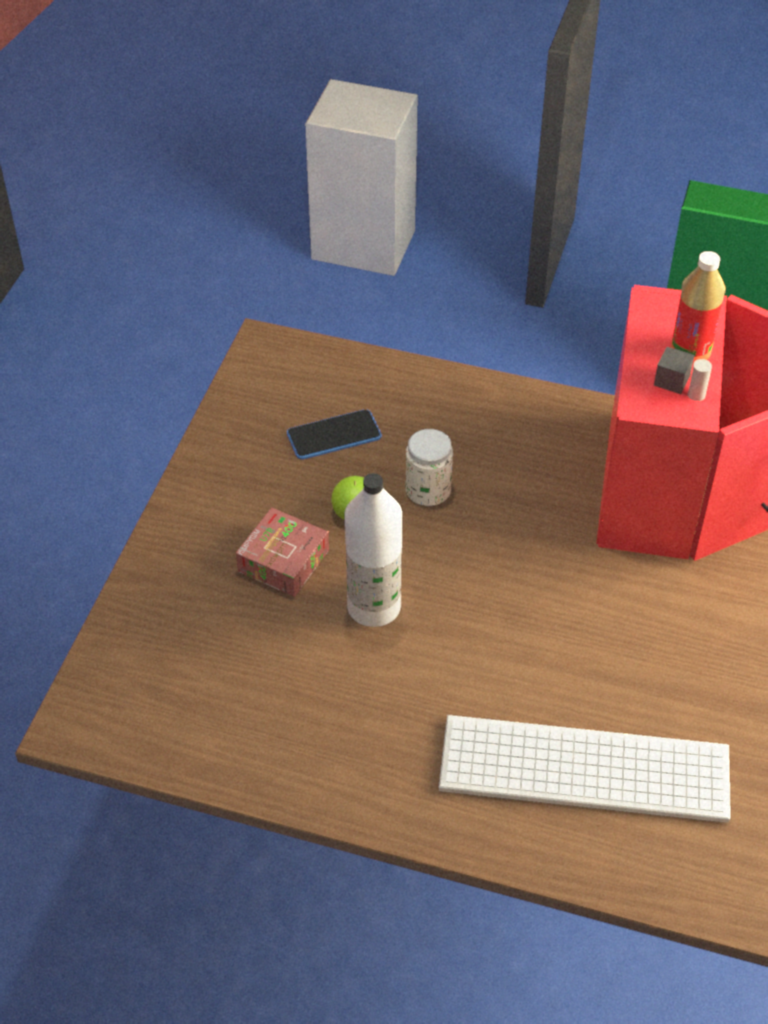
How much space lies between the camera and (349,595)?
2536 mm

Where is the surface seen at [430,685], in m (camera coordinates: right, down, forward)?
(0.074, 0.276, 2.485)

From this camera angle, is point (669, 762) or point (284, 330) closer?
point (669, 762)

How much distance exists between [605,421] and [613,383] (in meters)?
1.354

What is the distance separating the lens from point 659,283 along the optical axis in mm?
4451

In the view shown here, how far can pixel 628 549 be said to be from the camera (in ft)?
8.727

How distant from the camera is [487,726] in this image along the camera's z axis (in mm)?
2418

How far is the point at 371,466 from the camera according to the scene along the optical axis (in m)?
2.790

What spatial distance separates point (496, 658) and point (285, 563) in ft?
1.251

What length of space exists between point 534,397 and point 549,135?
1.286 metres

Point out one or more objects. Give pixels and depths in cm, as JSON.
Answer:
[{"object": "keyboard", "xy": [586, 768], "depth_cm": 236.6}, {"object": "cylinder", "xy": [699, 380], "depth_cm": 242.3}]

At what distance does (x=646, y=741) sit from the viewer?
94.38 inches

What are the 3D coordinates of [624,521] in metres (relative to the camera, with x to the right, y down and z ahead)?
(0.402, 0.016, 2.608)

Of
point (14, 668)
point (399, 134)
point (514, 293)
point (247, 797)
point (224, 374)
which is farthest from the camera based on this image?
point (514, 293)

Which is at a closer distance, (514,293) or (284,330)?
(284,330)

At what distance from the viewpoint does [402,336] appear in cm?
430.8

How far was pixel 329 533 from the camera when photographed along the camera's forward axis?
2689 millimetres

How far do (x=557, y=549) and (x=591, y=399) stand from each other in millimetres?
370
